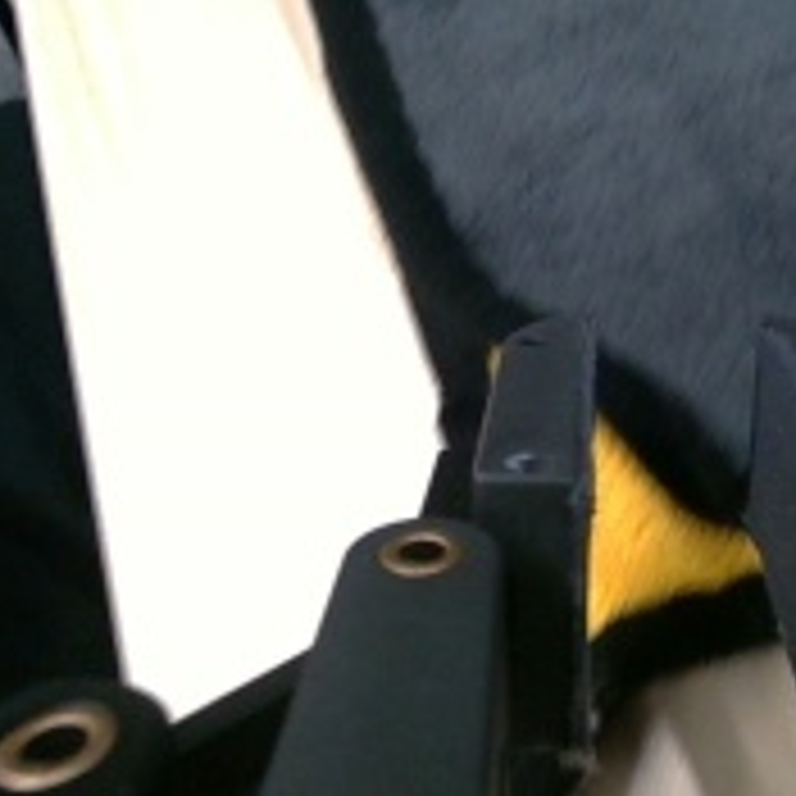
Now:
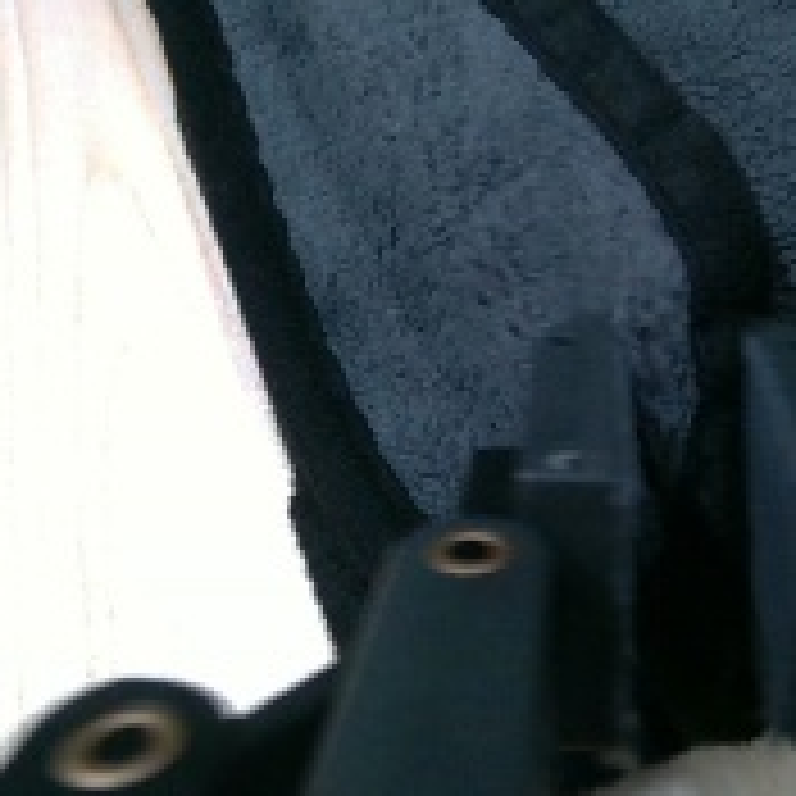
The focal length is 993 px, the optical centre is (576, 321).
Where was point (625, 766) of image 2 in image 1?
on the gripper
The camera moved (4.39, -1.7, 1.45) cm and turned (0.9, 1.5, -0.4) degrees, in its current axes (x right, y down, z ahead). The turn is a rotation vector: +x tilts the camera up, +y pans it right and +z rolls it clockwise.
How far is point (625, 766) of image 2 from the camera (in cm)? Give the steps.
Match in image 1: it moves with the camera, so can't triangulate
Depth by eye ≈ 8.8 cm
